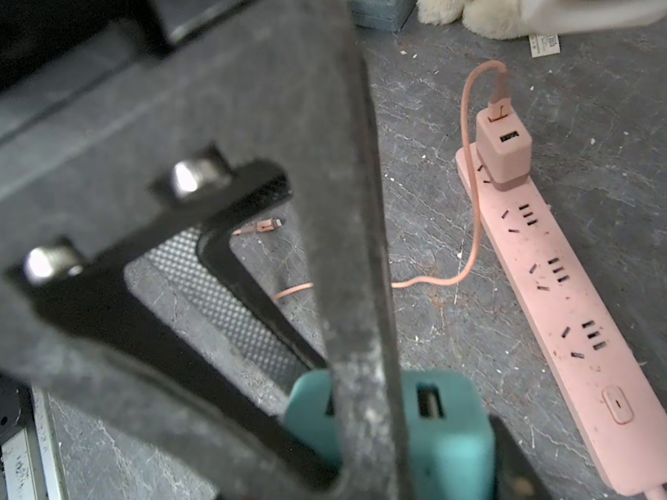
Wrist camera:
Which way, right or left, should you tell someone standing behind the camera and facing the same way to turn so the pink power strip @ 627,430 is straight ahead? right
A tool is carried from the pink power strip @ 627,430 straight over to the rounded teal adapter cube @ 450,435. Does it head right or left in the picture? left
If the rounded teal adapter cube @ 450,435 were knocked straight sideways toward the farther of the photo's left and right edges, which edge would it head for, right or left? left
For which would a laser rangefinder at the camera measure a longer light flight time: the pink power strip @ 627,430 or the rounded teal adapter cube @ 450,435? the pink power strip
